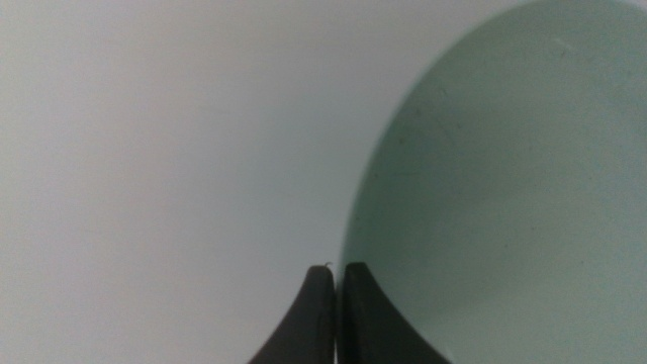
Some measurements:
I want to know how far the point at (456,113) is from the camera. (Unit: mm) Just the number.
157

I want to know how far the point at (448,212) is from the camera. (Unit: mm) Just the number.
156

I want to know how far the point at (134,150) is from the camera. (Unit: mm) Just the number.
278

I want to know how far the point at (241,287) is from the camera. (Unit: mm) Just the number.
271

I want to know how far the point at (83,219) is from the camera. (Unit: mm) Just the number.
261

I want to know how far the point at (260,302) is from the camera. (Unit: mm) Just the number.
273

